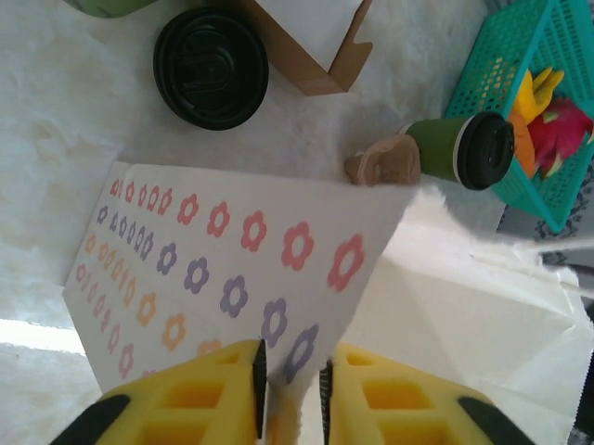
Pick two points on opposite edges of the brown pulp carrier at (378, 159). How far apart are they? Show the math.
Physical size ≈ 8.6 cm
Edges: (345, 160), (419, 159)
Size in the image = √((419 − 345)² + (160 − 159)²) = 74 px
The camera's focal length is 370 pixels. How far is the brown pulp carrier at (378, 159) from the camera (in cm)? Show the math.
Depth = focal length × physical size ÷ size in the image = 370 × 8.6 ÷ 74 = 43.0 cm
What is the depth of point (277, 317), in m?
0.100
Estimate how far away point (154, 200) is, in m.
0.198
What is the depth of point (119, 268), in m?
0.204
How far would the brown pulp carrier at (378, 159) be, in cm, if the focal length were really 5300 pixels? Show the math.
Depth = focal length × physical size ÷ size in the image = 5300 × 8.6 ÷ 74 = 615.9 cm
